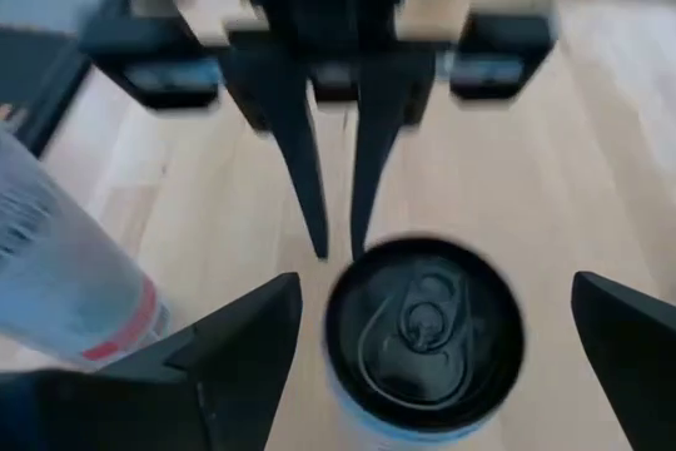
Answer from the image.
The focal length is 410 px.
| TCP correction for the canned beverage located at 81,308 | left 14.7 cm, down 4.0 cm |
| end effector to the canned beverage located at 81,308 axial | 5.4 cm |
